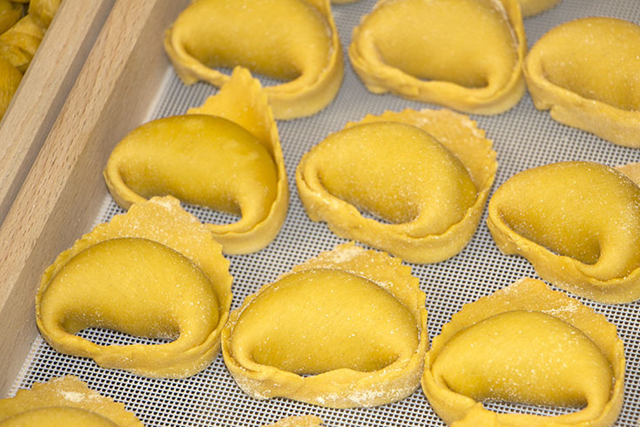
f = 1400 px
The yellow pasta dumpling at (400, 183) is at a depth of 0.429 m.
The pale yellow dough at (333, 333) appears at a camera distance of 0.403 m.
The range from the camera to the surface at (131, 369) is 0.415 m.
